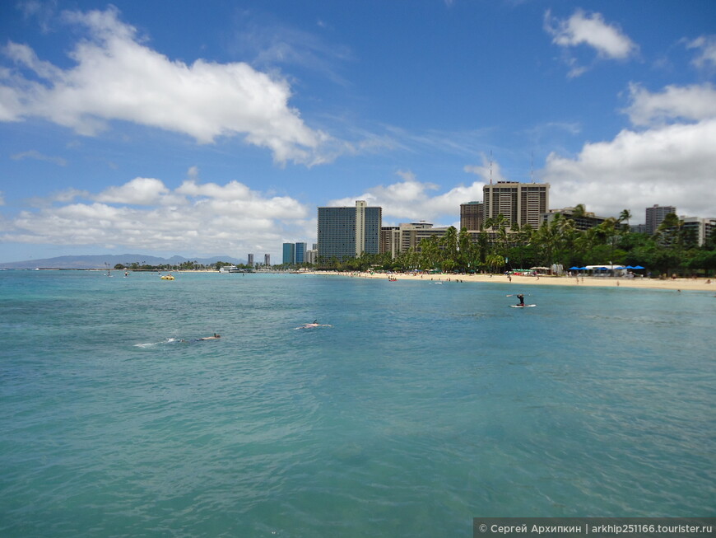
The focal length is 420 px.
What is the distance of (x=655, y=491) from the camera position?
25.9ft

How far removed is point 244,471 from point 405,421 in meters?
4.56

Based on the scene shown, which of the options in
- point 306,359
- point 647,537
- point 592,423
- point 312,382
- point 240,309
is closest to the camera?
point 647,537

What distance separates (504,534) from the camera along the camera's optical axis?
22.5 ft

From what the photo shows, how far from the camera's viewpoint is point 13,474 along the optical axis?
28.8 feet

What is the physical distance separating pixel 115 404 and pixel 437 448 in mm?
9875

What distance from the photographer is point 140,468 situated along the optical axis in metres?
8.96

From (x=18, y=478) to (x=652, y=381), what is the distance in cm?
1878

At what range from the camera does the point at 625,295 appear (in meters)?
62.6

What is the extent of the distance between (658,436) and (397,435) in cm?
635

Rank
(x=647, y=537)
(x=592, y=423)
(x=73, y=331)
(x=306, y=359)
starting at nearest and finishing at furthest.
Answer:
1. (x=647, y=537)
2. (x=592, y=423)
3. (x=306, y=359)
4. (x=73, y=331)

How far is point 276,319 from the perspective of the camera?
3697 cm

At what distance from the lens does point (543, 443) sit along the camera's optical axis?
10.0m

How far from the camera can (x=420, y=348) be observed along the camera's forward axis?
74.2ft

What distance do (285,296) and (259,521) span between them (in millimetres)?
63332

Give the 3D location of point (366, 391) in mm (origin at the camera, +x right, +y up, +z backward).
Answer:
(294, -4165, -14430)

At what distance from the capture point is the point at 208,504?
7.61 m

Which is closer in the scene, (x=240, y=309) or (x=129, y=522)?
(x=129, y=522)

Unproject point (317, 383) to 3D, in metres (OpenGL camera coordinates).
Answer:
(-1.49, -4.19, -15.56)

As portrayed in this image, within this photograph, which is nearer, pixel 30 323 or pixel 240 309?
pixel 30 323

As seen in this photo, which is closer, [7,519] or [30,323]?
[7,519]

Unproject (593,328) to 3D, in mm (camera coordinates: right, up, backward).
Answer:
(16608, -4174, -29922)

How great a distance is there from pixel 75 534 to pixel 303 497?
12.1 ft
